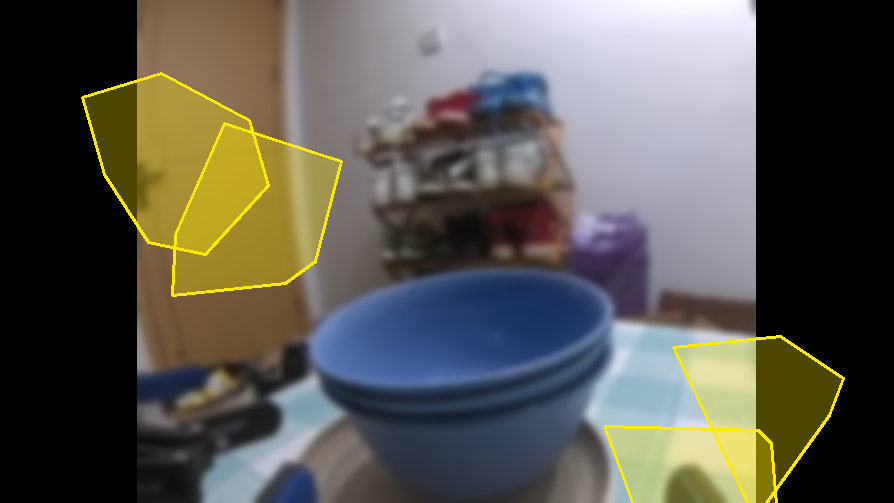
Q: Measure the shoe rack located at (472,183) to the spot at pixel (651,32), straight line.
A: My estimate is 0.78 m.
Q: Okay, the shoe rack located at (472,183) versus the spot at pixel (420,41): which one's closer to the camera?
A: The shoe rack located at (472,183) is closer.
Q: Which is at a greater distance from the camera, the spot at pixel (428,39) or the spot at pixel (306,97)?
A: The spot at pixel (306,97) is farther.
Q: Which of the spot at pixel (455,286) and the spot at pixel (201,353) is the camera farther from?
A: The spot at pixel (201,353) lies farther out.
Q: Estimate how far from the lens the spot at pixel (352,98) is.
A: Close to 1.96 m.
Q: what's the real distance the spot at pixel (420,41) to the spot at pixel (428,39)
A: 0.04 m
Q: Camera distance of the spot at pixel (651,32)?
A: I'd estimate 1.14 m.
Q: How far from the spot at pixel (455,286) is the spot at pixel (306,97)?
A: My estimate is 2.21 m.
